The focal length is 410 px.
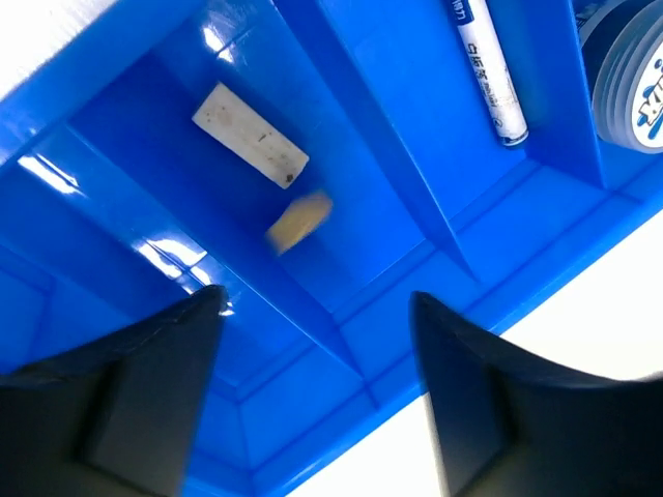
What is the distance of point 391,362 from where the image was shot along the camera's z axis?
0.717 feet

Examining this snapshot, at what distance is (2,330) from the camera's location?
0.155 metres

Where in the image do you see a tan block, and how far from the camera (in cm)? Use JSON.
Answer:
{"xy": [299, 222], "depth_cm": 20.7}

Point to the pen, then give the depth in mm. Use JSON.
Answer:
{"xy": [488, 66], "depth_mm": 204}

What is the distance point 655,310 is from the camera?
420 millimetres

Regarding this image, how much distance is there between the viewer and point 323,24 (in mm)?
137

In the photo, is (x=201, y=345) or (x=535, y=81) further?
(x=535, y=81)

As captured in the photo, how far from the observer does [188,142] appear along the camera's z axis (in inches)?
7.26

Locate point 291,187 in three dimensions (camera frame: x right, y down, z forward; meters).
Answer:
(-0.021, -0.034, 0.213)

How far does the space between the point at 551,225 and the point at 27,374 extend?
0.746ft

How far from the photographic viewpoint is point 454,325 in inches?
4.34

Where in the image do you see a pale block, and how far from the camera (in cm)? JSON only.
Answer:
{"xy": [251, 136], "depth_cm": 18.2}

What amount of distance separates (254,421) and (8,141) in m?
0.198

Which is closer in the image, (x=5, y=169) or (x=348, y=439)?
(x=5, y=169)

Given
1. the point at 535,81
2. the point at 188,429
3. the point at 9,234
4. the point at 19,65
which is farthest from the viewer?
the point at 535,81

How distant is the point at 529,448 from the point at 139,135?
0.587 feet

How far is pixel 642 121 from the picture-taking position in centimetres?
17.8

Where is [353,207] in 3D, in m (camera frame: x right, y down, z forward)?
(0.013, -0.025, 0.232)

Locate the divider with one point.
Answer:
[363,124]

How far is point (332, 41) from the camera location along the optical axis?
0.142 metres

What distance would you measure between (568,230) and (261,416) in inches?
7.90
